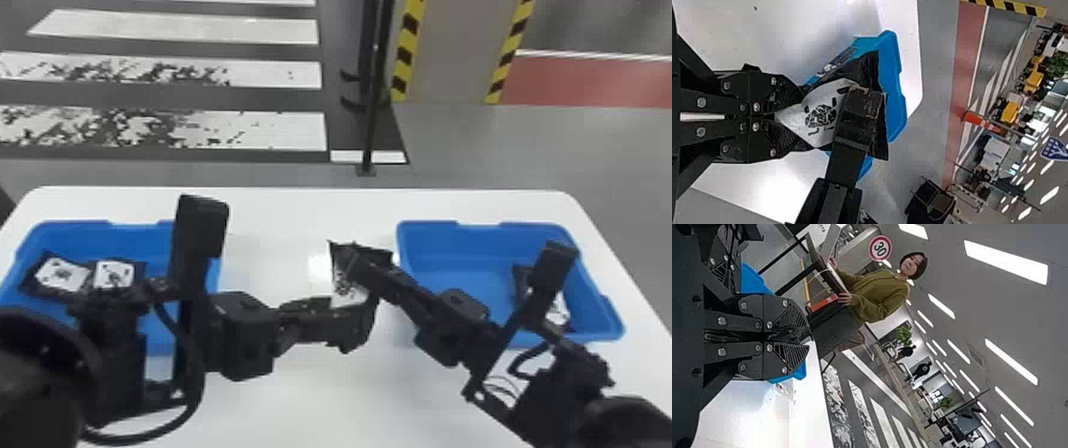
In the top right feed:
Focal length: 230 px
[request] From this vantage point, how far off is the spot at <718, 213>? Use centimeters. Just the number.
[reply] 138.9
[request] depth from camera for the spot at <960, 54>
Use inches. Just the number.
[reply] 124.4
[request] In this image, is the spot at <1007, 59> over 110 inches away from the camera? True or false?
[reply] true
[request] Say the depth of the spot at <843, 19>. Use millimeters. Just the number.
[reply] 430
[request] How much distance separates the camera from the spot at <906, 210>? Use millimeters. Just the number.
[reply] 4657
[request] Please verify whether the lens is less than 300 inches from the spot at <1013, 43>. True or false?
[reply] true
